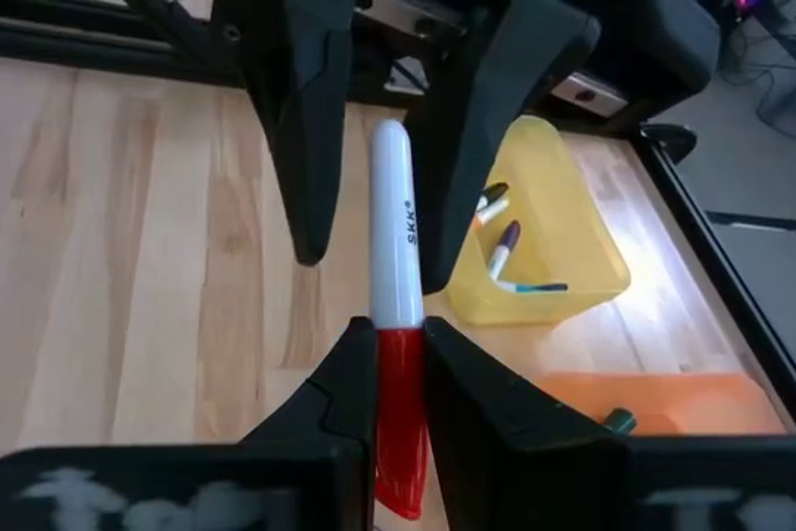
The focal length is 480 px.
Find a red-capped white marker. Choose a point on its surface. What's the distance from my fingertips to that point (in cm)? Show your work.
Where the fingertips would meet: pixel (406, 345), depth ≈ 10.9 cm
Red-capped white marker: pixel (395, 286), depth ≈ 10.4 cm
Ahead = object depth − fingertip depth = 10.4 − 10.9 = -0.5 cm
Right of the fingertips ≈ -0.3 cm
Down from the fingertips ≈ -1.3 cm
Straight-line distance = √(ahead² + right² + down²) = √((-0.5)² + (-0.3)² + (-1.3)²) = 1.4 cm
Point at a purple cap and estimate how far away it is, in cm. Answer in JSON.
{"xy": [513, 230], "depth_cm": 43.2}
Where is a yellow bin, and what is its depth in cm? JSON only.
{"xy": [565, 252], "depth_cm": 42.4}
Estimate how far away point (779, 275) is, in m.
1.998
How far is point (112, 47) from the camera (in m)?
0.421
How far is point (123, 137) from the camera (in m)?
0.388
